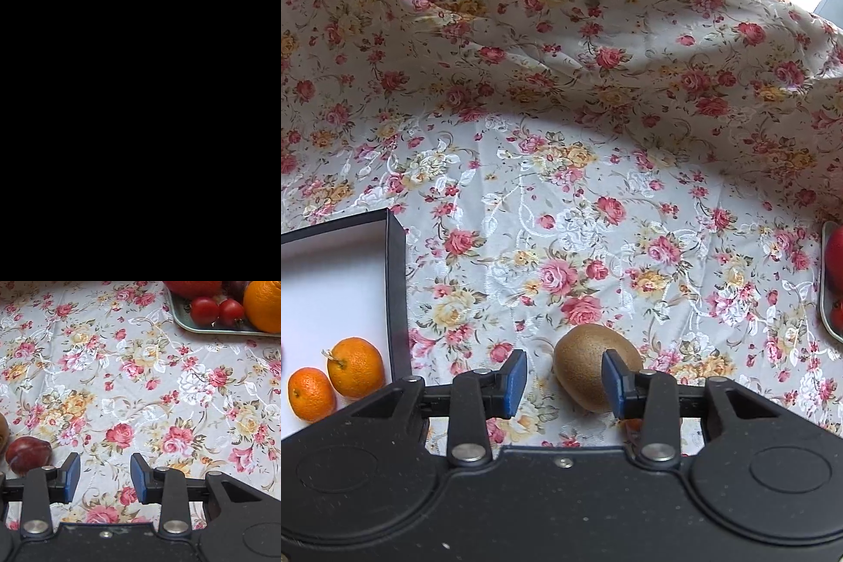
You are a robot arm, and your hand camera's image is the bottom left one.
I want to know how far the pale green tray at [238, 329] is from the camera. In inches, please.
9.6 in

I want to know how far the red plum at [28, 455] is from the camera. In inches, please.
7.1 in

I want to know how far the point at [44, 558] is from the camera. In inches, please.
1.8 in

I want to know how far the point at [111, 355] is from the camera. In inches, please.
9.5 in

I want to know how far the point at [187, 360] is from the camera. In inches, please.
9.3 in

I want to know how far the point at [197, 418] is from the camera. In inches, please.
8.5 in

